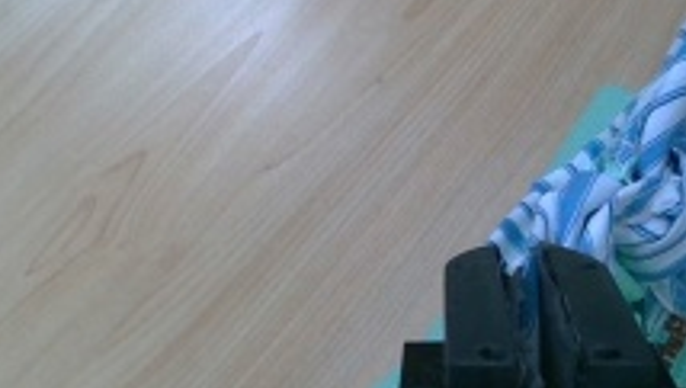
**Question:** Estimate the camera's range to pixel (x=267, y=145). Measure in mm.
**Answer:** 275

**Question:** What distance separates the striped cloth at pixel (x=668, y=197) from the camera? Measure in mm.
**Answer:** 127

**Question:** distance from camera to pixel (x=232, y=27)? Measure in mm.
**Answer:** 319

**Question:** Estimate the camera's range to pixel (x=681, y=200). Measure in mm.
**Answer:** 127

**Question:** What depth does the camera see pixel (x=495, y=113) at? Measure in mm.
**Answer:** 258

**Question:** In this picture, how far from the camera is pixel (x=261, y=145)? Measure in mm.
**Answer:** 276

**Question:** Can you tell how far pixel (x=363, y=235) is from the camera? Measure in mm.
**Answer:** 241

